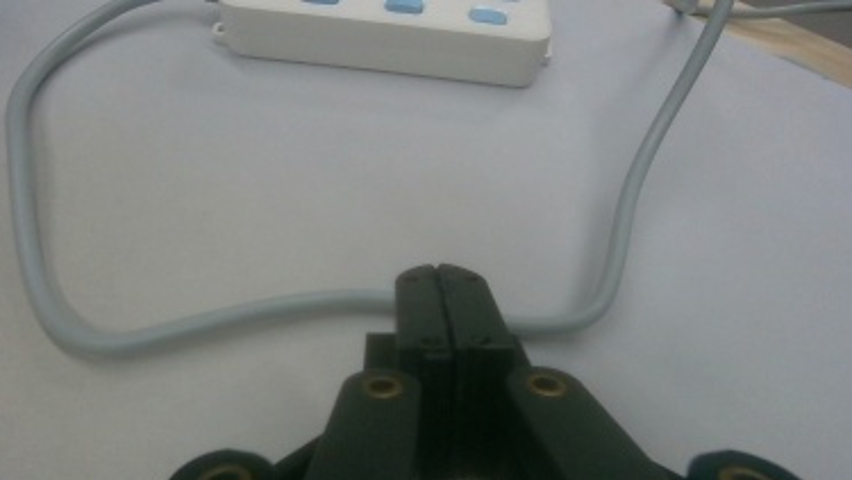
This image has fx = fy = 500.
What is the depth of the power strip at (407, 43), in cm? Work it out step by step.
True size ≈ 16.4 cm
Edge pixels: (223, 43), (548, 43)
Size in pixels = 548 - 223 = 325 px
Distance = focal length · true size / size in pixels = 500 · 16.4 / 325 = 25.2 cm
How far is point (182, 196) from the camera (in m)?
0.207
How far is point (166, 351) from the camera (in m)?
0.170
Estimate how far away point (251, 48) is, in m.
0.254
